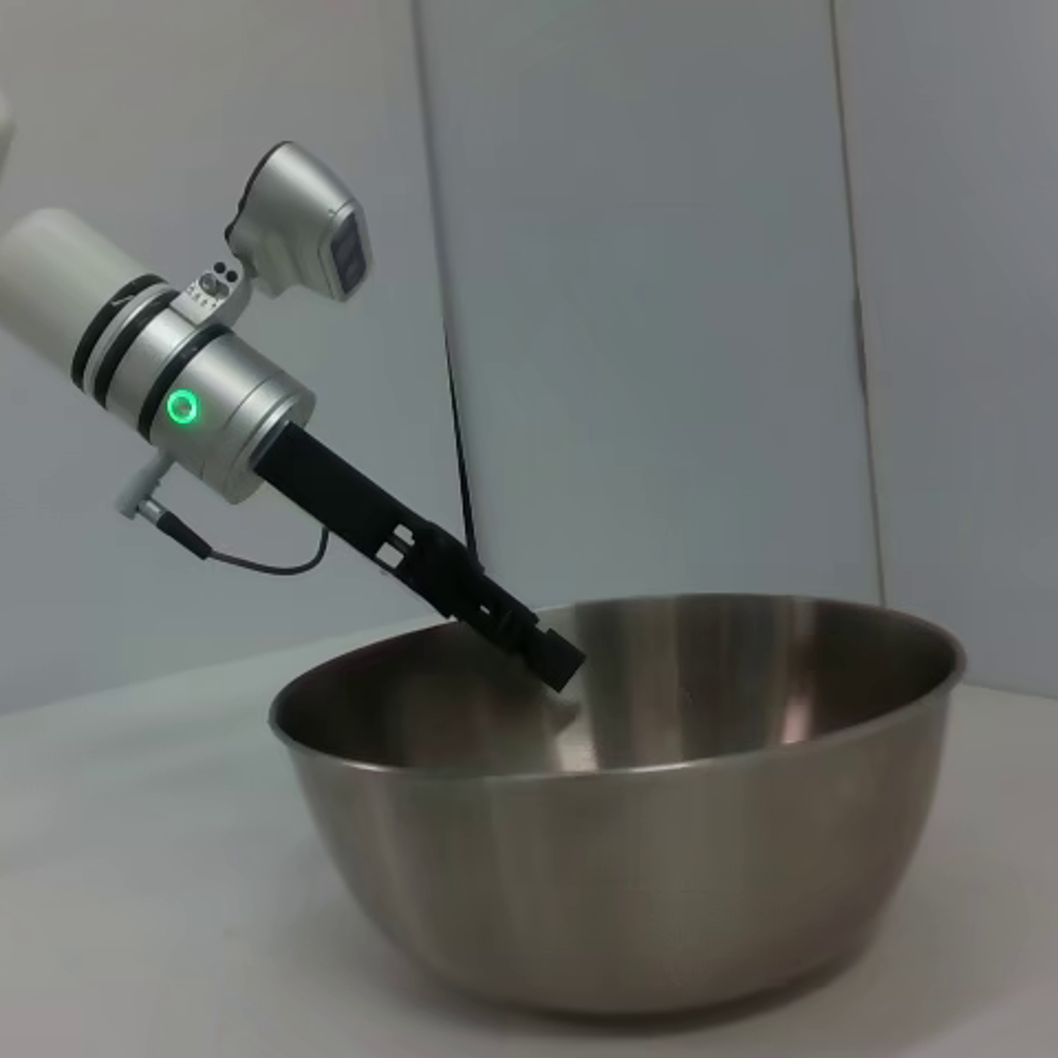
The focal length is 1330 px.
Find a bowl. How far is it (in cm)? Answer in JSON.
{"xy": [651, 858], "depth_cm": 35.0}
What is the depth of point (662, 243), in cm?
76.4
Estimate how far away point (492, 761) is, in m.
0.51
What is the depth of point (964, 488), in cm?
63.0
